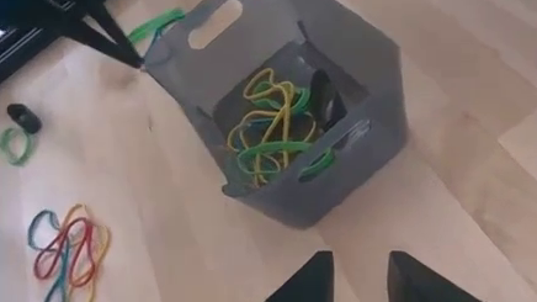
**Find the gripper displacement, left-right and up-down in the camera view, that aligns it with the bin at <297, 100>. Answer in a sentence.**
Move 30 millimeters to the left and 24 millimeters up to align with the bin at <297, 100>.

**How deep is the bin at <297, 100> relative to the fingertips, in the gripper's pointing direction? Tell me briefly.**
Roughly 240 millimeters.

